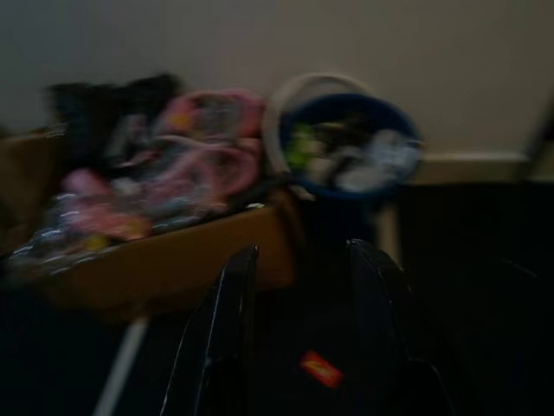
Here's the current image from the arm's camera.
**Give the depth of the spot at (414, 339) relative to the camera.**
About 67 mm.

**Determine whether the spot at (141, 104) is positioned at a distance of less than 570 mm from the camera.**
No.

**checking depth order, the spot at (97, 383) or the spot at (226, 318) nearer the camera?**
The spot at (226, 318).

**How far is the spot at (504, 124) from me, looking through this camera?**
About 865 mm.

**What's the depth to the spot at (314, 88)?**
About 834 mm.

